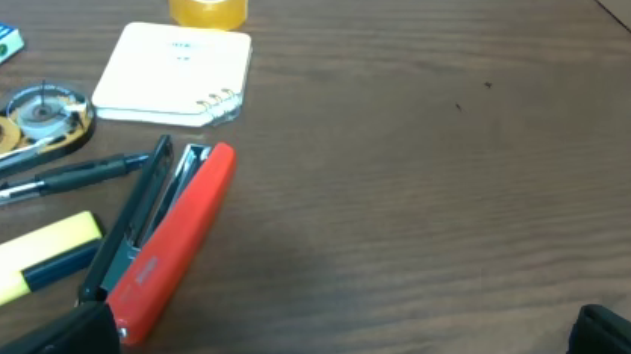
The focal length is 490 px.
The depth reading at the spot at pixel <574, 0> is 17.5in.
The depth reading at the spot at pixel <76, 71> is 11.9in.
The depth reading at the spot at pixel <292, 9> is 14.6in.
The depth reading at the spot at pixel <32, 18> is 12.9in.
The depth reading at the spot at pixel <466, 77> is 13.7in.
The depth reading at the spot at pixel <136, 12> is 13.6in.
